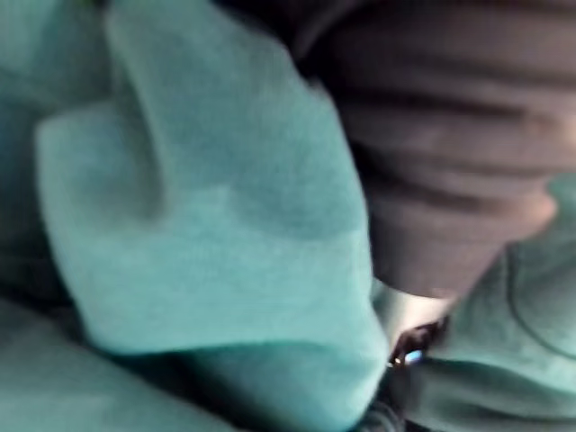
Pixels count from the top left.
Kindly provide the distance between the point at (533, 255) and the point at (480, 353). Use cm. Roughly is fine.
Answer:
Around 3 centimeters.
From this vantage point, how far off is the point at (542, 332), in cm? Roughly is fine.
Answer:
Its depth is about 8 centimeters.
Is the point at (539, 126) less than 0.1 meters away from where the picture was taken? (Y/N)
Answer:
Y
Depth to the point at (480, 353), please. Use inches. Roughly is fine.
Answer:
It's 3 inches away.
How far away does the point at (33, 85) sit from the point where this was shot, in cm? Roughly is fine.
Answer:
Roughly 5 centimeters.
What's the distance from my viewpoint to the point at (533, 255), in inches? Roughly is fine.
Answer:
Approximately 3 inches.
